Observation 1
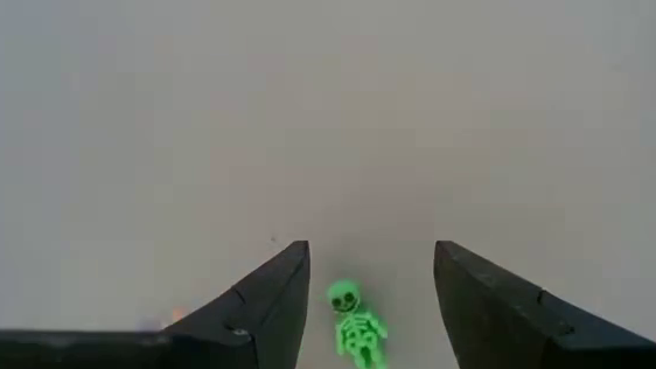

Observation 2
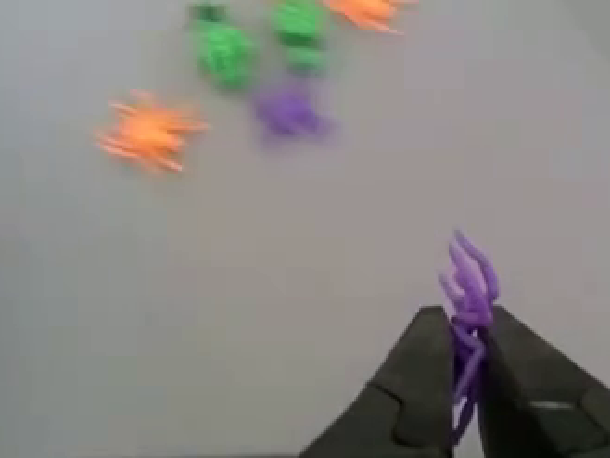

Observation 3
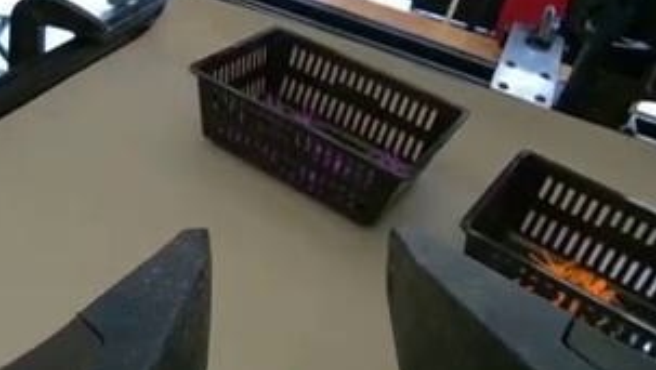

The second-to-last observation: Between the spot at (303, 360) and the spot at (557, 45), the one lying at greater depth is the spot at (557, 45).
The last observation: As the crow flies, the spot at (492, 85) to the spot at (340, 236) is 10 in.
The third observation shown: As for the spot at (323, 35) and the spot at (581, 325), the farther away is the spot at (323, 35).
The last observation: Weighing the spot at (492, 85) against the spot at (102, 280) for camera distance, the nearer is the spot at (102, 280).
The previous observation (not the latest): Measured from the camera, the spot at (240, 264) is 8 in away.
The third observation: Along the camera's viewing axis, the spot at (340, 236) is 17 in out.
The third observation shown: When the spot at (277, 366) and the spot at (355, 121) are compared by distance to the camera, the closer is the spot at (277, 366).
